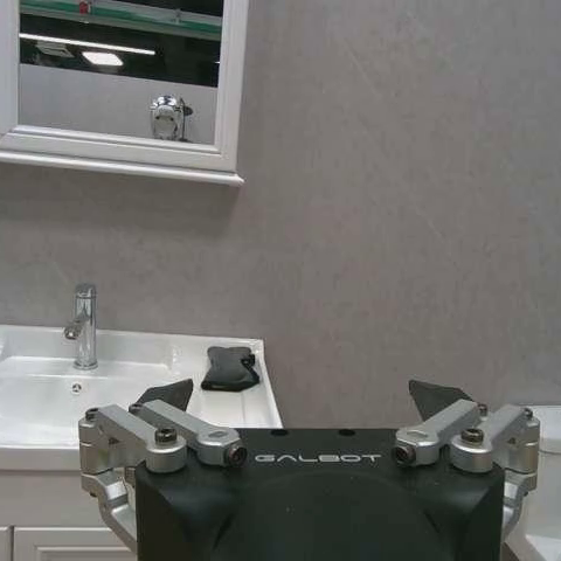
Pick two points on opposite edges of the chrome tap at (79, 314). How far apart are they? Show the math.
True size ~ 19.3 cm
Endpoints: (79, 284), (81, 368)
Size in pixels = sqrt((81 - 79)**2 + (368 - 284)**2) = 84 px
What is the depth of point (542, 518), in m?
1.15
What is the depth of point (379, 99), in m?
1.08
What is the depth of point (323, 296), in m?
1.15
